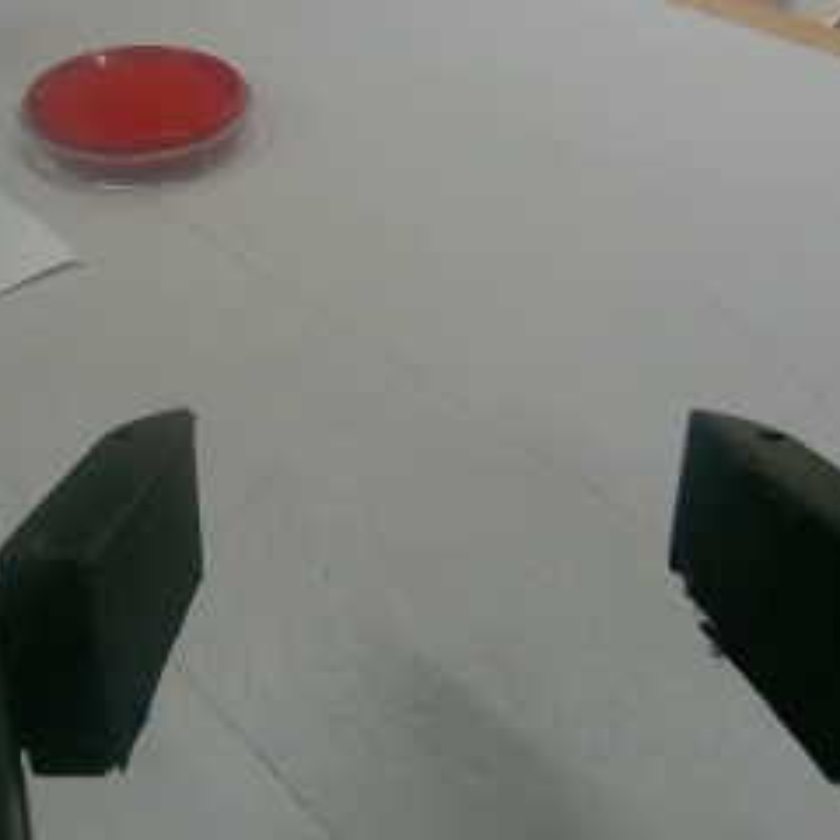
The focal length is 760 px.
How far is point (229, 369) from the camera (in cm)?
19.7
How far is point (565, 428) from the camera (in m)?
0.187
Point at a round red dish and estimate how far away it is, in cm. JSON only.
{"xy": [138, 110], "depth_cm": 26.1}
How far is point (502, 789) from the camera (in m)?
0.131
